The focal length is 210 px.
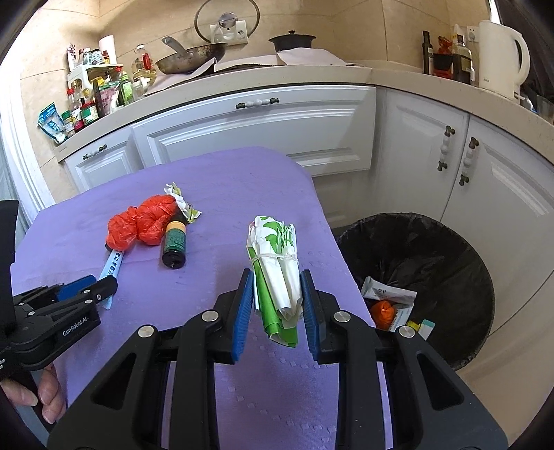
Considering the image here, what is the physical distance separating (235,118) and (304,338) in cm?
57.8

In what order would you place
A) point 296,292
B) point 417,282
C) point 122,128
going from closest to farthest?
point 296,292 < point 417,282 < point 122,128

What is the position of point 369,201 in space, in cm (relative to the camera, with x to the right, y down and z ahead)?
(38.9, -10.0, 84.4)

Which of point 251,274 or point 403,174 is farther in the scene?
point 403,174

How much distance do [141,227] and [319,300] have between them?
20.1 centimetres

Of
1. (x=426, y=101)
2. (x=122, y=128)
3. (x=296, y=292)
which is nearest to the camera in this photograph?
(x=296, y=292)

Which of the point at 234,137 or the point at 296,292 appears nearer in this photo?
the point at 296,292

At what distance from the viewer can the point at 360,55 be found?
69.3 centimetres

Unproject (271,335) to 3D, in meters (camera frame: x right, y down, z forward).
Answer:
(-0.003, 0.055, 0.097)

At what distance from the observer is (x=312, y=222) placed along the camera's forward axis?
21.6cm

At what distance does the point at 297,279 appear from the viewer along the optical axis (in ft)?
0.368

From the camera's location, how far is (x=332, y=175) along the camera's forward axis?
0.781 m

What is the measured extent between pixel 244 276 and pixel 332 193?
77.8 cm

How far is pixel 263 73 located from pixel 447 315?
0.701m

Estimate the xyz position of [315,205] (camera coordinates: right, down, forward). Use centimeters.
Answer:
(4.3, -2.2, 23.8)

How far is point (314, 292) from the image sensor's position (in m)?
0.096

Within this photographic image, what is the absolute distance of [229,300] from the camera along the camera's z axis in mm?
91

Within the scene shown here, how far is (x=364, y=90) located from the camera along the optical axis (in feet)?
1.749

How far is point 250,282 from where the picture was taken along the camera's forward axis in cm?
10.8

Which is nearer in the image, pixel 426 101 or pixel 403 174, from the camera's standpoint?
pixel 426 101

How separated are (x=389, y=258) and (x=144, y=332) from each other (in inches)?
15.38

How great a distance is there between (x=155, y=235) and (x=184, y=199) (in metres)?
0.092

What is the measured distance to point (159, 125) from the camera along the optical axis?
19.76 inches
